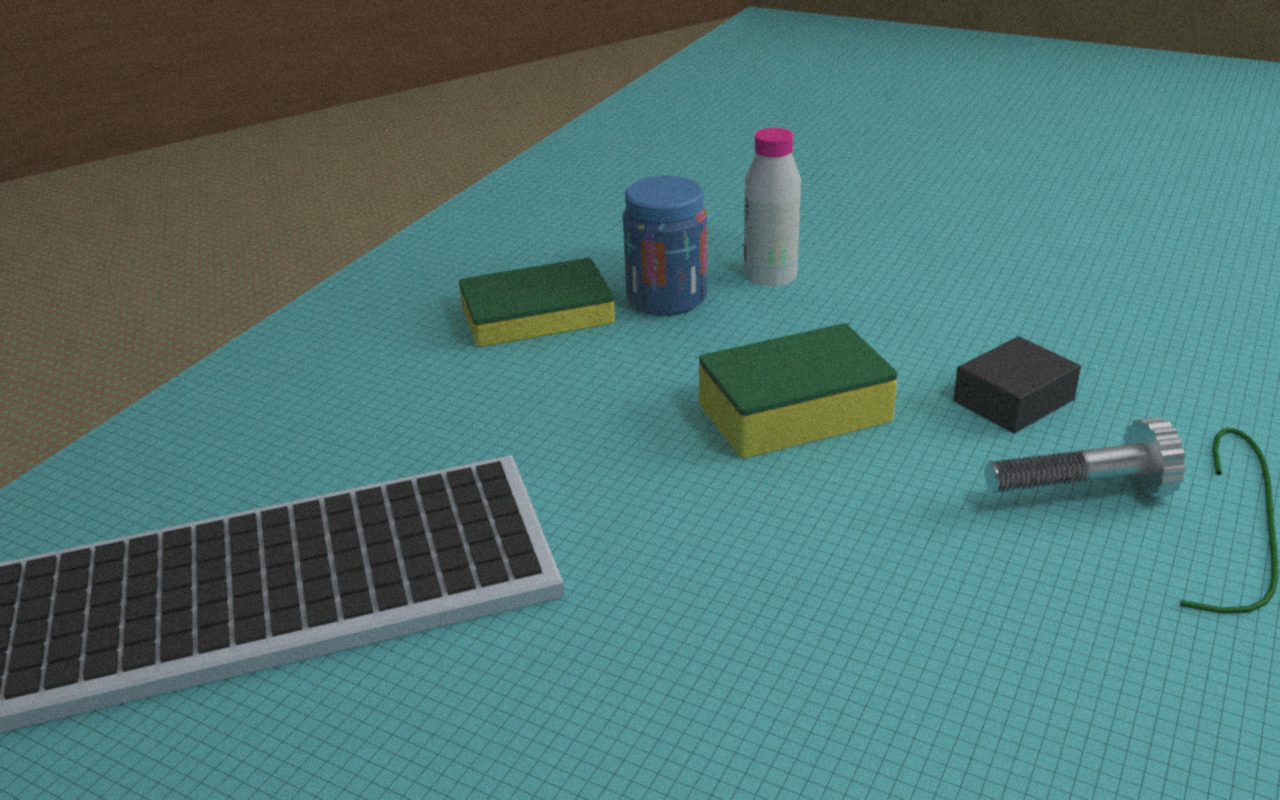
**Not the pixel distance, the real one: how far is pixel [697, 260] from the bottle located at [772, 210] (cm)?**
7.6 cm

**How far does the bolt located at [1133, 460] sit from the keyboard located at [265, 589] (cm)?**
51.4 cm

**How much further away from here is the bottle located at [772, 210] than the box located at [1016, 384] (cm)?**
15.2 cm

**how far the box located at [1016, 384] from pixel [711, 148]
Use cm.**
54.0 cm

**Would you say pixel [711, 148] or the keyboard located at [265, 589] is farther from the camera?**
Pixel [711, 148]

